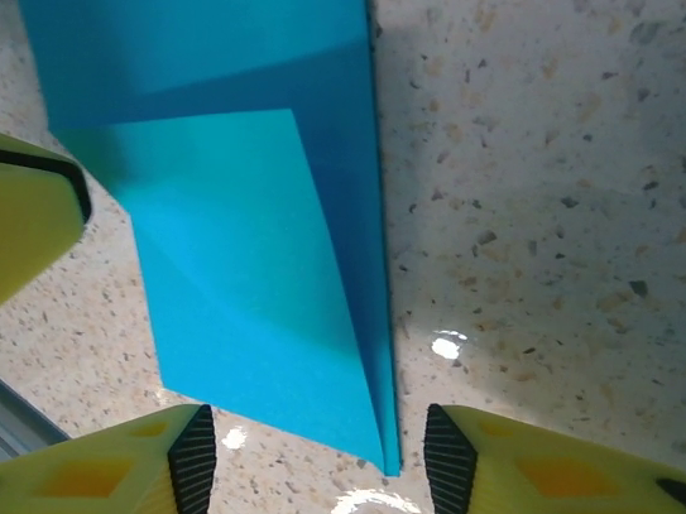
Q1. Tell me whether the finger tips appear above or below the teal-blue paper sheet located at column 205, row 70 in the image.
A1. below

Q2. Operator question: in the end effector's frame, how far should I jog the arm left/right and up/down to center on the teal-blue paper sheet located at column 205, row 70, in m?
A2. 0.029m to the left / 0.057m up

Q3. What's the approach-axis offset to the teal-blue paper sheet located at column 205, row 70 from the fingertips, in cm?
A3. ~6.3cm

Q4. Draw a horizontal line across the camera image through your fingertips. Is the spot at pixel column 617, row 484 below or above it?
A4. below

